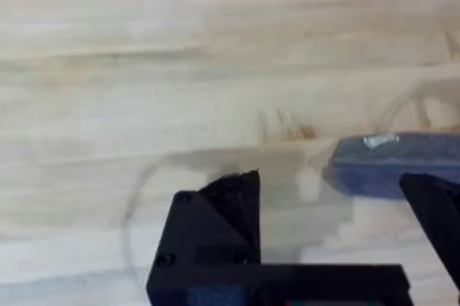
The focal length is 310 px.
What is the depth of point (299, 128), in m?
0.414
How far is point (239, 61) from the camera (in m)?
0.414
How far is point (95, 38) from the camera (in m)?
0.399
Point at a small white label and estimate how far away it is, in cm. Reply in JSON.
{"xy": [374, 141], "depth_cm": 37.5}
